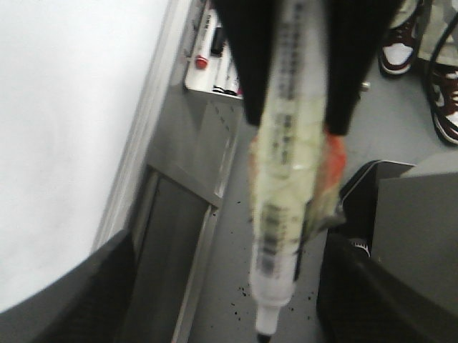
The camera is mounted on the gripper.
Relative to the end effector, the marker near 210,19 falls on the left.
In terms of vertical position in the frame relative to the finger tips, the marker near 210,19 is further up.
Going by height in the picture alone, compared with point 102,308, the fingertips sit higher.
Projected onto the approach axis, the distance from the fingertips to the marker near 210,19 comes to 39.3 cm.
